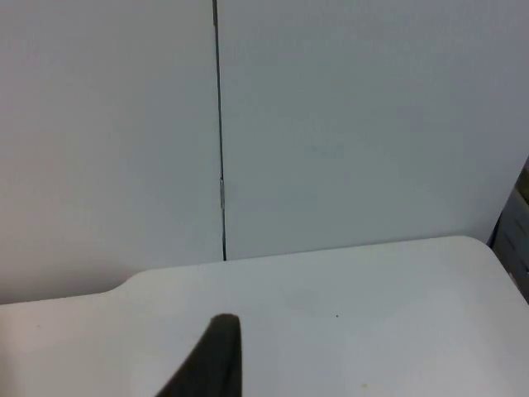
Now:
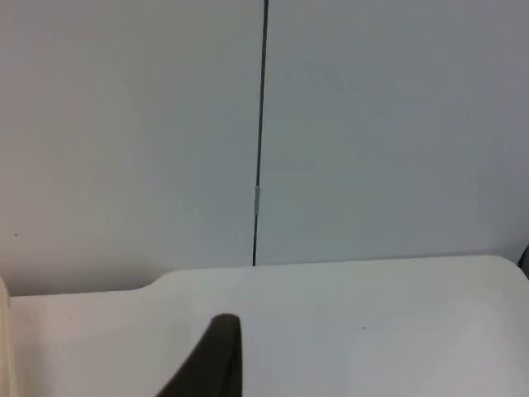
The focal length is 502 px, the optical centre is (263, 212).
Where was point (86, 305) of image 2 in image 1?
[52, 311]
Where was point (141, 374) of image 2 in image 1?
[112, 378]
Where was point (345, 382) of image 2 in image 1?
[319, 372]
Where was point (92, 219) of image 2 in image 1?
[53, 222]
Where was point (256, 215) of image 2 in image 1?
[223, 209]
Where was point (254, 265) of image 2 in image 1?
[224, 260]
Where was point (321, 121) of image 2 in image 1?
[282, 111]
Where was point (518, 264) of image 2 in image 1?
[489, 243]
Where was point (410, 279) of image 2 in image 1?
[381, 265]
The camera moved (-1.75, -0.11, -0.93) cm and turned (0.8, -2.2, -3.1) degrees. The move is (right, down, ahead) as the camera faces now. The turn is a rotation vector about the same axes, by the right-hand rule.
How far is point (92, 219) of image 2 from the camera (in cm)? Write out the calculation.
Match in image 1: (53, 222)
Lens distortion: small
With the camera's turn undone = (53, 222) rotated by (-0.8, 2.2, 3.1) degrees = (75, 218)
Parallax in x = 75 - 92 = -17 px
Pixels from centre = 75 - 263 = -188 px
Depth = (focal length · move right - pixels from centre · move ahead) / parallax = (502 · (-1.75) - (-188) · (-0.93)) / (-17) = (-878.5 - 174.84) / (-17) = -1053.34 / (-17) = 62.0 cm
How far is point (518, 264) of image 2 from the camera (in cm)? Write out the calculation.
Match in image 1: (489, 243)
Lens distortion: small
With the camera's turn undone = (489, 243) rotated by (-0.8, 2.2, 3.1) degrees = (511, 264)
Parallax in x = 511 - 518 = -7 px, too small to triangulate
Depth by eye ≈ 79.5 cm
